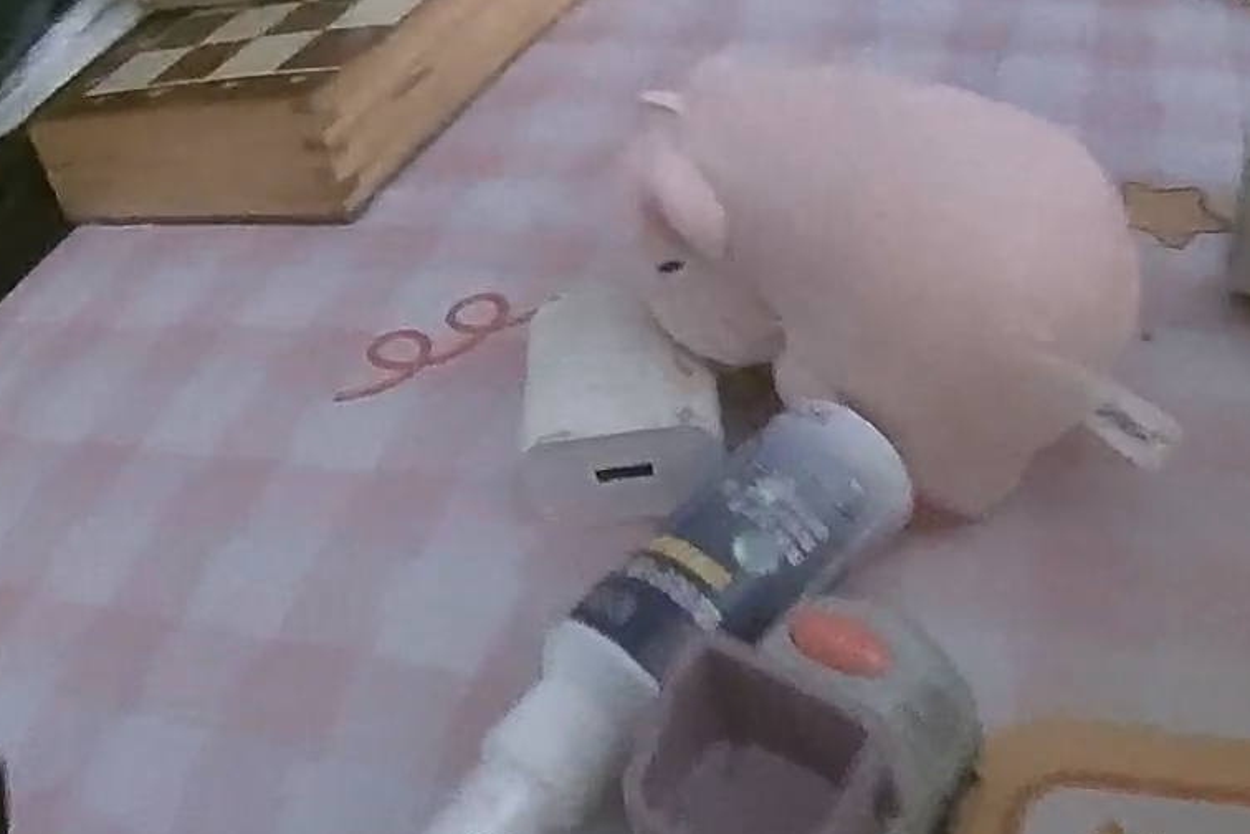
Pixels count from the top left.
Q1. If something is placed just left of the white charger block near <622, 412> in the picture, is it on the side of the white charger block near <622, 412> that faces the orange button near <825, 636>?
A1. no

Q2. If a robot misplaced the white charger block near <622, 412> onto the pink plush pig near <926, 255>'s location, which direction in the image fixes it, left or right?
A2. left

Q3. Should a planner that only sees the right half of the picture be able to grasp the orange button near <825, 636>?
A3. yes

